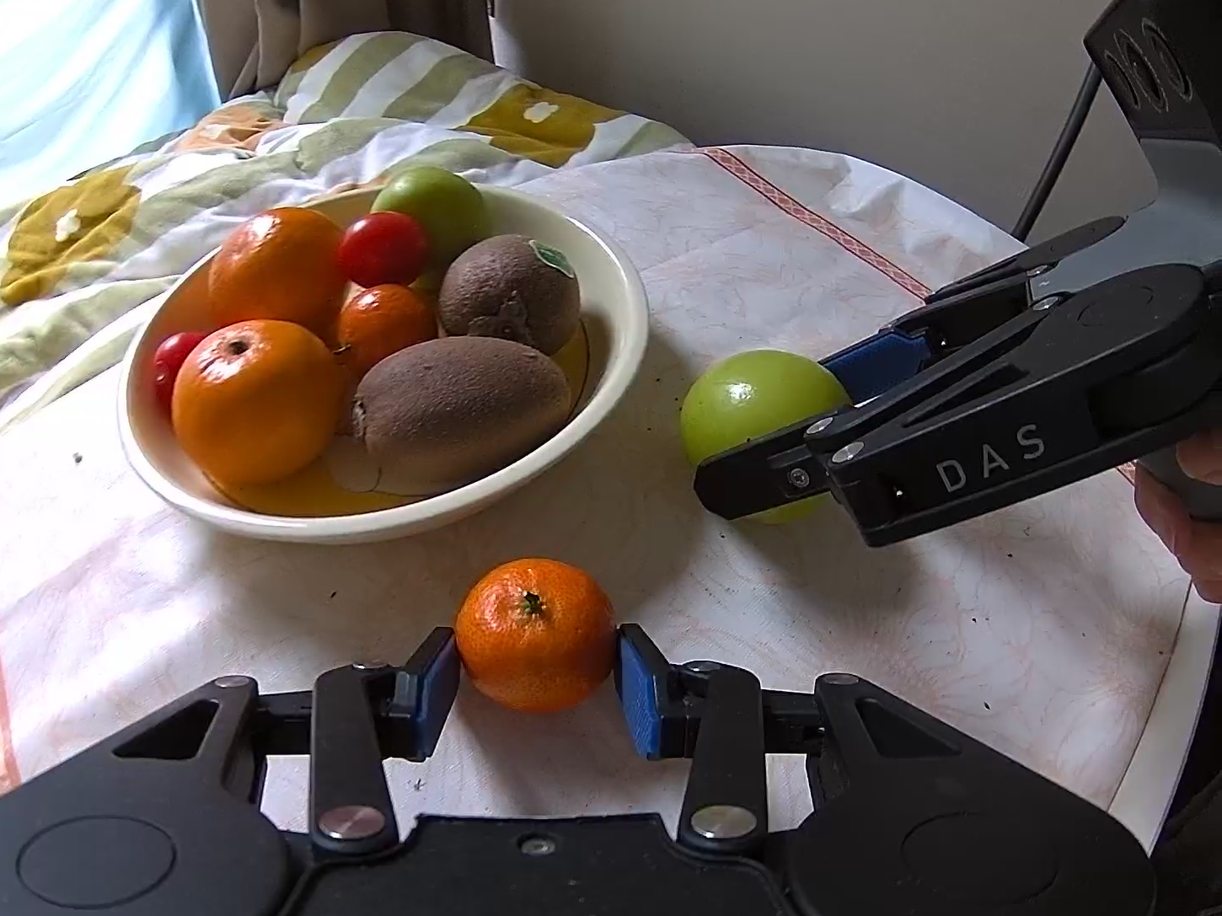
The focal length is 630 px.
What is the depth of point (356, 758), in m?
0.075
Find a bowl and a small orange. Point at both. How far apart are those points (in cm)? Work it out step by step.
Bowl: at (615, 300), depth: about 22.3 cm
Small orange: at (536, 634), depth: about 13.3 cm
Gap in the image plane: about 10.6 cm
Depth gap = 22.3 - 13.3 = 9.0 cm
Total distance = sqrt(gap in the image plane^2 + depth gap^2) = sqrt(10.6^2 + 9.0^2) = 13.9 cm
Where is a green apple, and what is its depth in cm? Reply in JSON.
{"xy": [751, 395], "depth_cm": 17.2}
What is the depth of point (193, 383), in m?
0.170
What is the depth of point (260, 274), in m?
0.203
